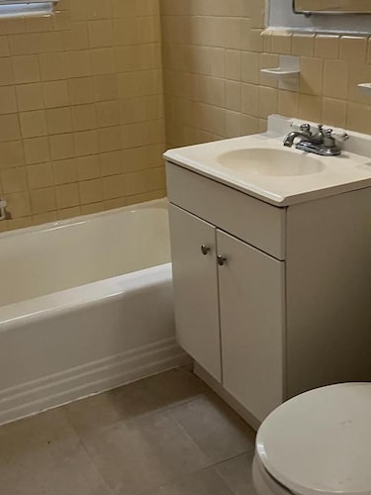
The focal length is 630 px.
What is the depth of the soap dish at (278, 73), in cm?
209.2
